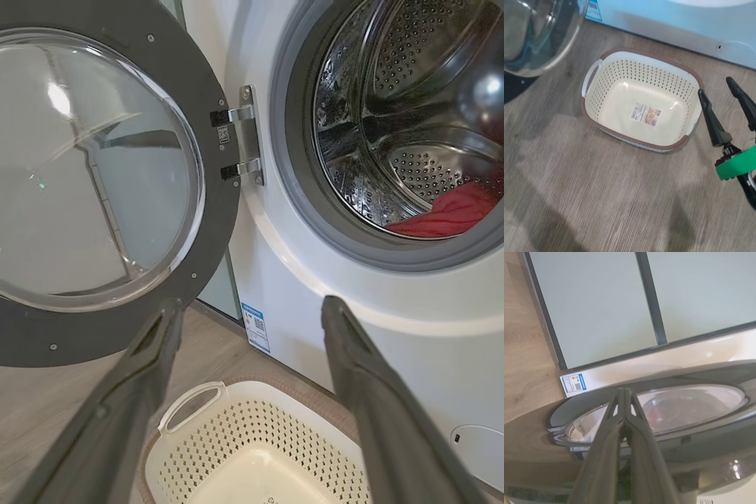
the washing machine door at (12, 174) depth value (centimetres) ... 36
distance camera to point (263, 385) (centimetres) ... 52
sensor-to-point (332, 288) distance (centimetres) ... 52
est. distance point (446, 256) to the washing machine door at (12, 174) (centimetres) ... 48
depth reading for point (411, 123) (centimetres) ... 64
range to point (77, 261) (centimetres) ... 43
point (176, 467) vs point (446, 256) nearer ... point (446, 256)
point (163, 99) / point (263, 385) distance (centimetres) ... 42
